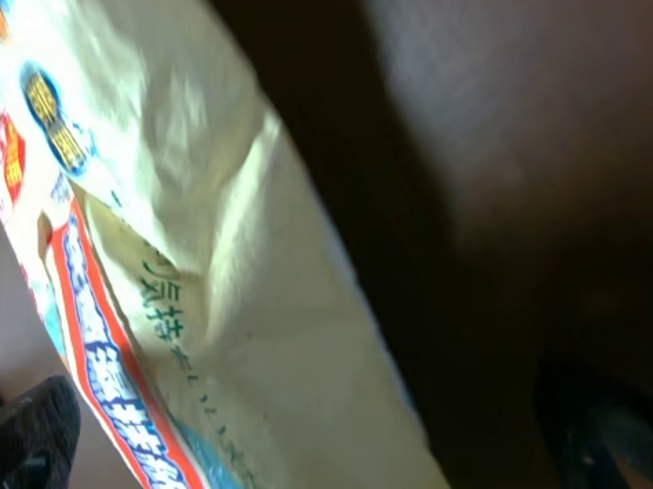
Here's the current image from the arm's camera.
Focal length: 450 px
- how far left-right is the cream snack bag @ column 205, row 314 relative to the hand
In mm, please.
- 16 millimetres left.
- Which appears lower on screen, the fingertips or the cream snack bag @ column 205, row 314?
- The fingertips.
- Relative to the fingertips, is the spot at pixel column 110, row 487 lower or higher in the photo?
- Lower.
